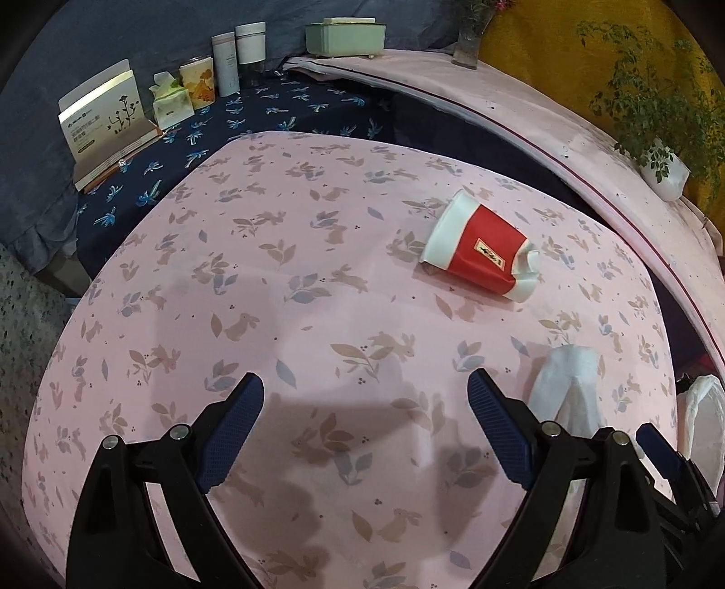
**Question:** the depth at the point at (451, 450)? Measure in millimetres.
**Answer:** 141 mm

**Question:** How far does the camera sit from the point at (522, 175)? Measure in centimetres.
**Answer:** 38.6 cm

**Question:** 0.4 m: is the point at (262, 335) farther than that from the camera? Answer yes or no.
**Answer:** no

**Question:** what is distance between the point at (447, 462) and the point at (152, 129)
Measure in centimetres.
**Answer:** 67.7 cm

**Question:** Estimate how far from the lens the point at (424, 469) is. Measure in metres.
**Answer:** 0.135 m

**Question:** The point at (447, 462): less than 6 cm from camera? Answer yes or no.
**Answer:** no

